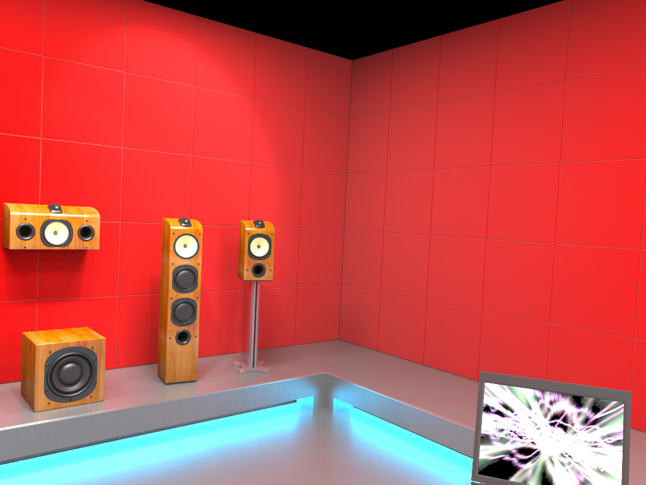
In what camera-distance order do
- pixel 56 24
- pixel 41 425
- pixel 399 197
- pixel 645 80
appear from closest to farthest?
pixel 41 425, pixel 645 80, pixel 56 24, pixel 399 197

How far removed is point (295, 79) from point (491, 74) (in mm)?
1586

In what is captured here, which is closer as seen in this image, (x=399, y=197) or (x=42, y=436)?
(x=42, y=436)

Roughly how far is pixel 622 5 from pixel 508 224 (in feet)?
4.66

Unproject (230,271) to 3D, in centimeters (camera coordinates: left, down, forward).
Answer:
(71, 22, 433)

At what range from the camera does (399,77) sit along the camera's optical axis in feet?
14.8

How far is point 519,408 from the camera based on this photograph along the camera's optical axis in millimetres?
1356

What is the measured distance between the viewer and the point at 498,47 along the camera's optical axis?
12.5 ft

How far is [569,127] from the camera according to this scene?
134 inches

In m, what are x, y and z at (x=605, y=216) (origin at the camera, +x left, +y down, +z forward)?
(-1.64, -0.15, 3.24)

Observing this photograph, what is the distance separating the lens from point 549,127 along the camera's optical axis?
138 inches

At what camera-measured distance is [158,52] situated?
386cm

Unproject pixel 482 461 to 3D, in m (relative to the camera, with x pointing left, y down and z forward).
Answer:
(-0.39, 0.53, 1.36)

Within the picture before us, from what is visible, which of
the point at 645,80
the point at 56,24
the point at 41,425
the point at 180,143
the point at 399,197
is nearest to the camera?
the point at 41,425

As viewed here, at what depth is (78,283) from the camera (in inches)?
143

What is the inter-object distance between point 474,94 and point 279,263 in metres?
1.99

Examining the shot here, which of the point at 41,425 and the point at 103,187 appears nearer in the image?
the point at 41,425

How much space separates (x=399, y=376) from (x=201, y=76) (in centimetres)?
258

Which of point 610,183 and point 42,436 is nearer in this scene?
point 42,436

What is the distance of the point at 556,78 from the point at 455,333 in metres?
1.84

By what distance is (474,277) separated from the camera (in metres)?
3.95

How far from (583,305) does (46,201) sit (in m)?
3.33

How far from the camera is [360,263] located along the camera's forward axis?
15.9 feet
